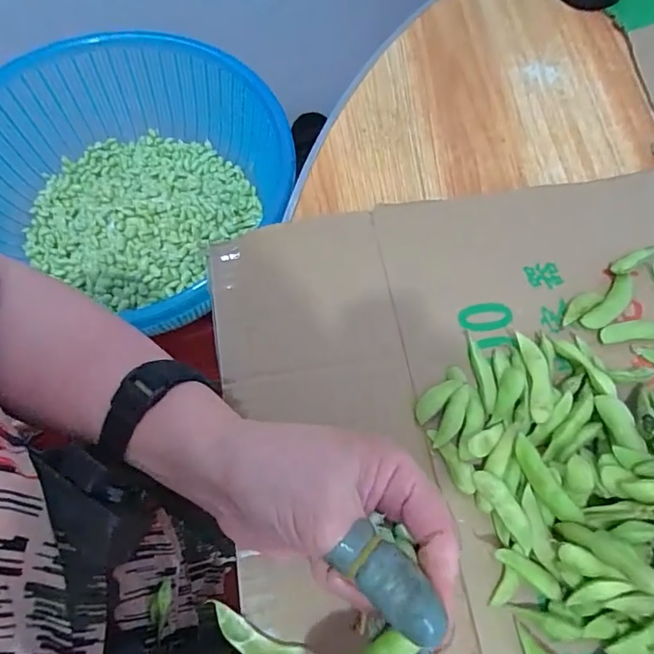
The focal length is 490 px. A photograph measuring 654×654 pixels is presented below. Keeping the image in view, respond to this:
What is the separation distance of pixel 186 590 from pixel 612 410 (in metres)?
0.375

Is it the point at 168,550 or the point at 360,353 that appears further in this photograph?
the point at 168,550

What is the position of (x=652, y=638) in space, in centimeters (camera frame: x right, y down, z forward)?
(14.6, 14.0, 22.6)

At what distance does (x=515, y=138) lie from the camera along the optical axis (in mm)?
392

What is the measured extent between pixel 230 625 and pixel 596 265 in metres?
0.312

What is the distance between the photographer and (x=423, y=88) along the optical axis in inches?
16.09

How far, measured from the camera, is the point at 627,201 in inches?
14.00

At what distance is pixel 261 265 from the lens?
0.342 m

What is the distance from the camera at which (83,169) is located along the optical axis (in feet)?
2.186

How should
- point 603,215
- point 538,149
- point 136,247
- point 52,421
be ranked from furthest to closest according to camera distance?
point 136,247 > point 538,149 > point 603,215 > point 52,421

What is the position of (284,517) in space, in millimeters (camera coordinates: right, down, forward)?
(-18, 78, 200)

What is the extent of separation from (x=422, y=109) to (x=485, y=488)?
0.293 meters

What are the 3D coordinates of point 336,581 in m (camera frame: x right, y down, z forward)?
(0.004, 0.112, 0.216)

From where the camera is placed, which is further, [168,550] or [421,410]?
[168,550]

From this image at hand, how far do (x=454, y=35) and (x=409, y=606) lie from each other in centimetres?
43.4

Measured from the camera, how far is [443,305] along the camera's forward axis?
0.324 m

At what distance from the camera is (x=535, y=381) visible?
289 millimetres

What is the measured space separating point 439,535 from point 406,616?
0.036 m

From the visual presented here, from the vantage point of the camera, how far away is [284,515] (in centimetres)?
20.0

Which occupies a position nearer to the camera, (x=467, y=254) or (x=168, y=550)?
(x=467, y=254)

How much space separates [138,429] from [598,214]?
32.8cm

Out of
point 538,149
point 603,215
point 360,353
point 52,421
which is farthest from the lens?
point 538,149

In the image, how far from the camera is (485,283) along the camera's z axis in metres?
0.329
